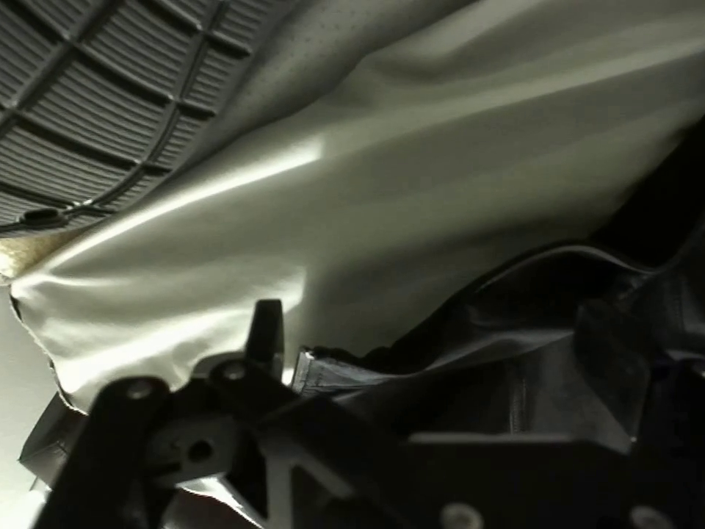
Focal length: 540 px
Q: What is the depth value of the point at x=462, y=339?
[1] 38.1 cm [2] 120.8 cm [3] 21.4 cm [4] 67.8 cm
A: [3] 21.4 cm
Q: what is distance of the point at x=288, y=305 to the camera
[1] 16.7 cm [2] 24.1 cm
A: [2] 24.1 cm
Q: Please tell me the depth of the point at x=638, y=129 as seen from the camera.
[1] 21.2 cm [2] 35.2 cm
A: [1] 21.2 cm
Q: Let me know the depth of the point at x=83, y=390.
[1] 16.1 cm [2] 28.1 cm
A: [2] 28.1 cm
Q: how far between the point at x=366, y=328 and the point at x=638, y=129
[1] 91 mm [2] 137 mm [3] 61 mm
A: [2] 137 mm
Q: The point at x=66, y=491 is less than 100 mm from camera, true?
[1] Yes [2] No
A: [1] Yes
